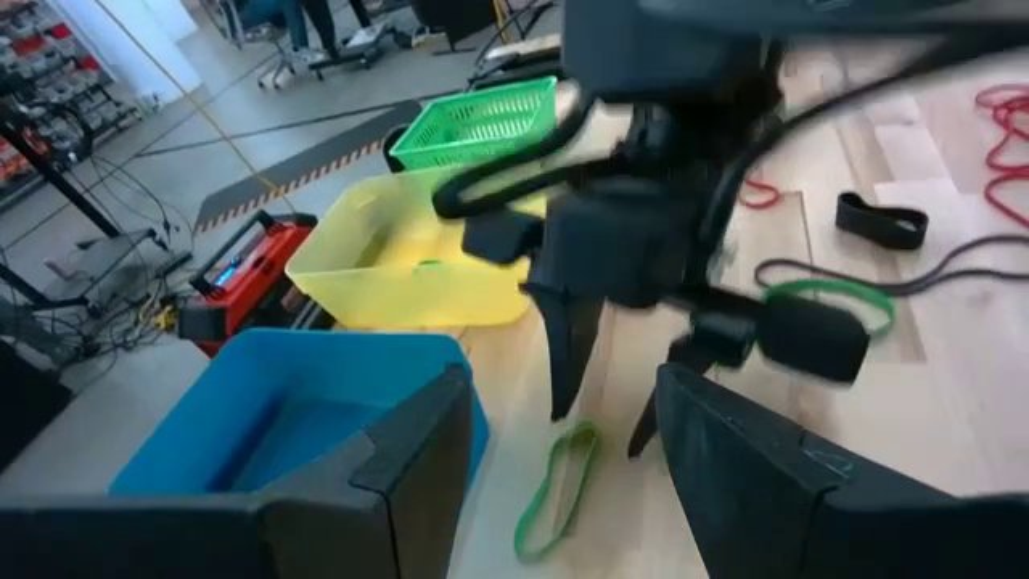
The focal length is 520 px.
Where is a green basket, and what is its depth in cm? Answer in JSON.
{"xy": [473, 126], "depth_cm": 58.2}
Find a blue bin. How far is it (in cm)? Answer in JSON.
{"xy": [295, 388], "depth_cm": 37.4}
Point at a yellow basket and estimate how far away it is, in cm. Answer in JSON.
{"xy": [412, 283], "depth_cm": 35.2}
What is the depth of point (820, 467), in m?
0.063
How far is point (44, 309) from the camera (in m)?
2.505
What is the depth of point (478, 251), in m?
0.269
